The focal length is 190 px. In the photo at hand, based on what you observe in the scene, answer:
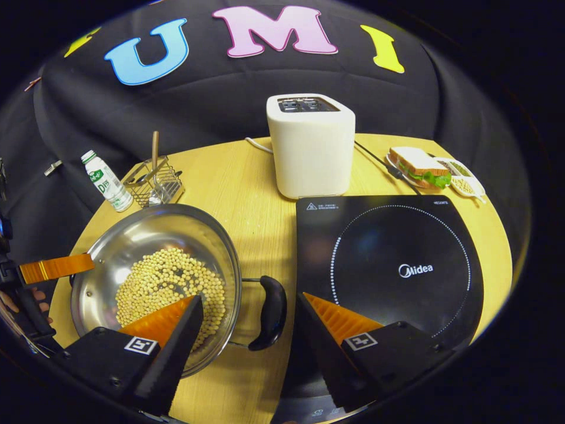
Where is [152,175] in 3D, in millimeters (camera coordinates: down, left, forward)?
(-79, 234, 283)

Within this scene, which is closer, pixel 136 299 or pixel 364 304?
pixel 364 304

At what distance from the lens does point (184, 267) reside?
0.733 feet

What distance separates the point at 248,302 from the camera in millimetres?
211

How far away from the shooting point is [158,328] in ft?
0.242

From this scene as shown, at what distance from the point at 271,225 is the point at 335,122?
20.2 cm

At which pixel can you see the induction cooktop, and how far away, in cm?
(387,265), 18.5 cm

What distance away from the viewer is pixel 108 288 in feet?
0.585

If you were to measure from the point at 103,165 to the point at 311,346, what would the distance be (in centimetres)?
52.1

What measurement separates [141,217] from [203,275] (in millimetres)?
146

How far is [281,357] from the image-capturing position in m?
0.157

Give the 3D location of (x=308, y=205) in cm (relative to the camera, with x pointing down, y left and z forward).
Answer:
(-1.0, -3.7, 26.6)

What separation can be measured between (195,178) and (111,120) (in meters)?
0.547

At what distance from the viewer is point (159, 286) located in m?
0.203

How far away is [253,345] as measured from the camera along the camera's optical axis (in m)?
0.115

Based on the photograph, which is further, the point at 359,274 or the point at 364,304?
the point at 359,274

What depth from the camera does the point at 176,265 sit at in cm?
22.6

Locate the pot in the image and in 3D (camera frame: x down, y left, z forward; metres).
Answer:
(158, 277), at (0.107, 0.171, 0.212)

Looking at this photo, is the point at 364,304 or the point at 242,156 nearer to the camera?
the point at 364,304
